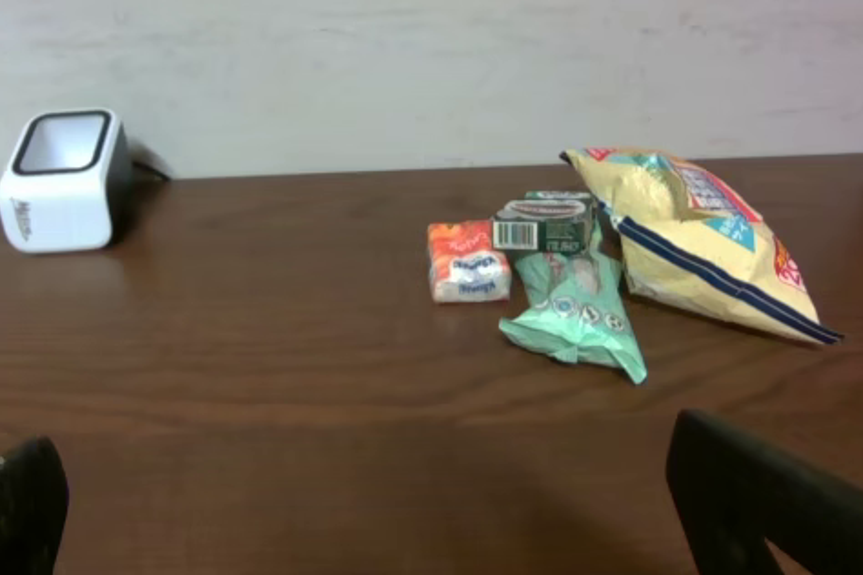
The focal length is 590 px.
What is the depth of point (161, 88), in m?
0.56
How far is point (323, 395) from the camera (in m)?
0.34
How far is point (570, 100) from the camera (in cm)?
57.9
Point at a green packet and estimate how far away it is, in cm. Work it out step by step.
Location: (572, 328)
Edge pixels: (504, 331), (620, 302)
Size in pixels = √((620 − 504)² + (331 − 302)²) = 120 px
Actual size ≈ 7.2 cm
Distance = focal length × actual size ÷ size in pixels = 590 × 7.2 ÷ 120 = 35.4 cm
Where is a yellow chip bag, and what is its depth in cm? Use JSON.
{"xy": [710, 264], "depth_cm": 34.8}
